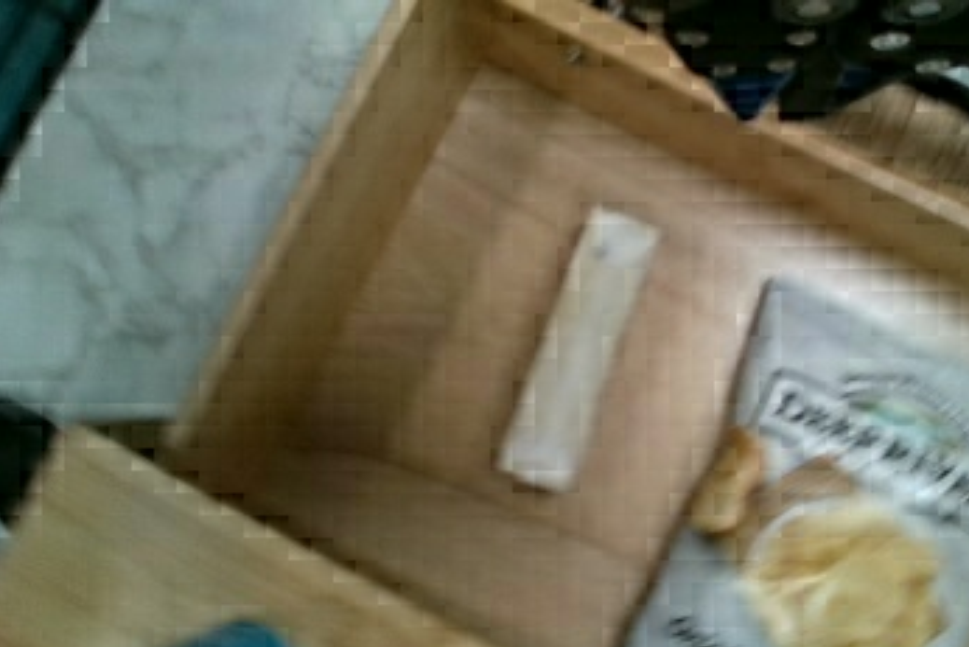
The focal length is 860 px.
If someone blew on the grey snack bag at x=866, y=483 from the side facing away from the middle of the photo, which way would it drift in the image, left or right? left
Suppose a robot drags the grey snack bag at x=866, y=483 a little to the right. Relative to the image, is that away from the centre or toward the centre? away from the centre
